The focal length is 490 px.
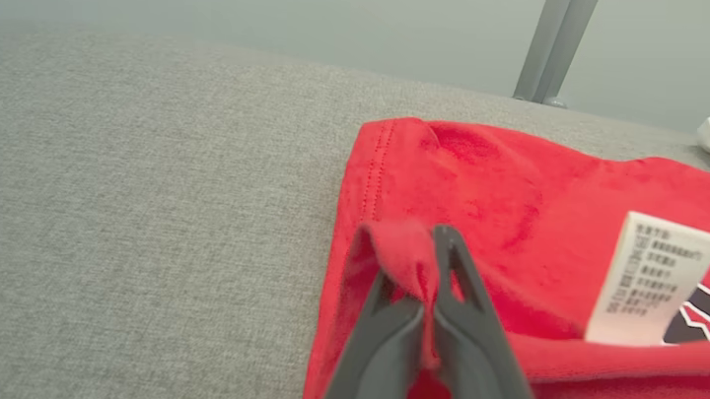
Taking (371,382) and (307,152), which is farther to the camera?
(307,152)

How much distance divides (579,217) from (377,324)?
0.198 m

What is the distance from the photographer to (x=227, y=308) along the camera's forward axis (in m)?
0.183

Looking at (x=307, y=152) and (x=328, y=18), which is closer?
(x=307, y=152)

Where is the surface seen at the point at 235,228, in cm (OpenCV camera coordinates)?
(-5.1, 1.2, 21.5)

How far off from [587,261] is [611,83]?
0.568 m

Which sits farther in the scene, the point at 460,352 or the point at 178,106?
the point at 178,106

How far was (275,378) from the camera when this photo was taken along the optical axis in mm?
164

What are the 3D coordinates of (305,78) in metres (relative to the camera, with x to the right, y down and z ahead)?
(-0.034, -0.087, 0.351)

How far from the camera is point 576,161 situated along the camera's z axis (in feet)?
0.911

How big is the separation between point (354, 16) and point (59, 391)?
1.912ft

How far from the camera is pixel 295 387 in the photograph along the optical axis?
0.531ft

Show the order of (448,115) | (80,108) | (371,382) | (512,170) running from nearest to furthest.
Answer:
(371,382)
(512,170)
(80,108)
(448,115)

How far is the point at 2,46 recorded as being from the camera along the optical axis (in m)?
0.335

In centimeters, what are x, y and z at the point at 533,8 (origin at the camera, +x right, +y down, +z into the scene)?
(23.5, -25.3, 61.3)

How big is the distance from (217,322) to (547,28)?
614 mm

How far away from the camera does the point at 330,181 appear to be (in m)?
0.248

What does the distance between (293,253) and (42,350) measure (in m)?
0.091

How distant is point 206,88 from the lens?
0.313 metres

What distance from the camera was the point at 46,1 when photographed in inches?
26.51

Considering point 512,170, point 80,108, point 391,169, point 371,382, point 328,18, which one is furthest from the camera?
point 328,18

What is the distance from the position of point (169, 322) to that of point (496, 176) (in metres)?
0.164

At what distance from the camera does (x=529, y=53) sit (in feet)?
2.134
